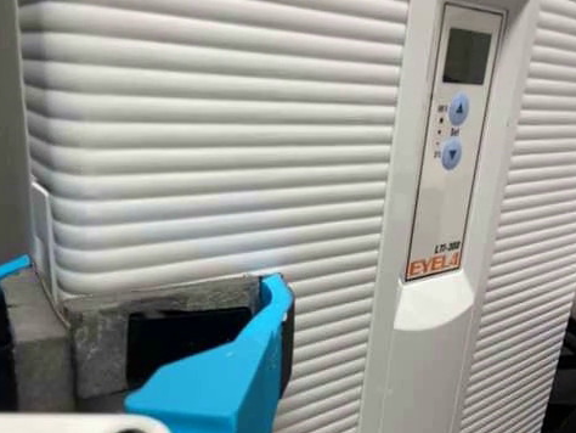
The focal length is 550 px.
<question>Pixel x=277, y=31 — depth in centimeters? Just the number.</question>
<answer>18.0</answer>
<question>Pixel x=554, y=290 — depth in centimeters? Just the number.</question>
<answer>36.3</answer>
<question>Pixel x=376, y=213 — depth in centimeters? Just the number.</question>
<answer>23.2</answer>
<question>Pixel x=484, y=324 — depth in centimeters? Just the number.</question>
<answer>31.5</answer>
